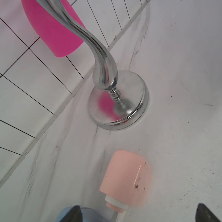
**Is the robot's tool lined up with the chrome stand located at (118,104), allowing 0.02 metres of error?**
no

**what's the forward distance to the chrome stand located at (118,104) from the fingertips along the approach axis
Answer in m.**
0.254 metres or so.

